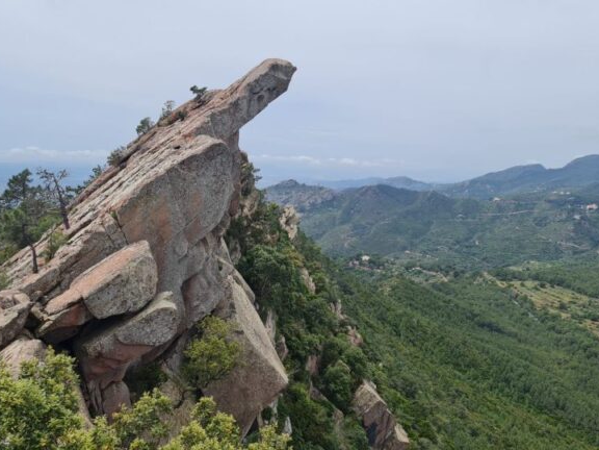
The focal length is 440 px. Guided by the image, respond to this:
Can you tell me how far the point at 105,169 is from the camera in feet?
199

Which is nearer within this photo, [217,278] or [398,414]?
[217,278]

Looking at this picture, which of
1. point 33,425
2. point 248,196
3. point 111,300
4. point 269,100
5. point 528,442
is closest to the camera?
point 33,425

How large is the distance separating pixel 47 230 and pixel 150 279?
2235 cm

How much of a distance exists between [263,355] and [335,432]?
46.3ft

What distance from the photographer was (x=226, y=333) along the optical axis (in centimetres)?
3179

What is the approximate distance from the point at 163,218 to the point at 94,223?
5.04 m

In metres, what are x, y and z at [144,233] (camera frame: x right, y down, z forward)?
(-11.27, 0.64, 31.44)

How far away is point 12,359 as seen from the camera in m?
21.8

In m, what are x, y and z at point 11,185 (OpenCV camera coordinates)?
(-33.61, -4.55, 50.36)

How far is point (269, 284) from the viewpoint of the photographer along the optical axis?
4955cm

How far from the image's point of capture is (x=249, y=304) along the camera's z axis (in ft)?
133

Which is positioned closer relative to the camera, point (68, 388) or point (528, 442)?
point (68, 388)

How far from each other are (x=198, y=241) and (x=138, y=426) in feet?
56.5

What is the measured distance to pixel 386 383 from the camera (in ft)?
208

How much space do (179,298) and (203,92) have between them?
121 feet

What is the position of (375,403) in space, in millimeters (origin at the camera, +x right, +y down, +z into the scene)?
(8251, 19383, 47962)

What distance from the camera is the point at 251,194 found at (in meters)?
65.5

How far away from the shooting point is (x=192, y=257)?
114 ft

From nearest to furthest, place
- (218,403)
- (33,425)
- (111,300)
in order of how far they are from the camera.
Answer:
(33,425), (111,300), (218,403)

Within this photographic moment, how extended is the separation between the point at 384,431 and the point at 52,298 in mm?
37655

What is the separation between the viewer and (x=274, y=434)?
20.1 m

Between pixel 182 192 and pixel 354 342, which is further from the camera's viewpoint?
pixel 354 342
